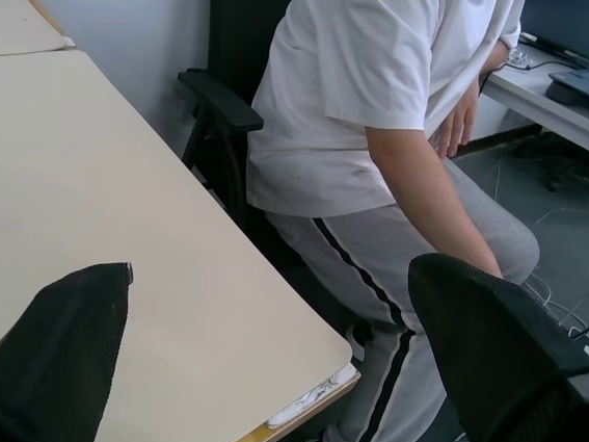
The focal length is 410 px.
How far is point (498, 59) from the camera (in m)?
0.81
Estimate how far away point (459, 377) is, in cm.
8.2
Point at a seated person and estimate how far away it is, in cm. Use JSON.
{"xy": [384, 156], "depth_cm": 57.2}
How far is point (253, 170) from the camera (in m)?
0.77
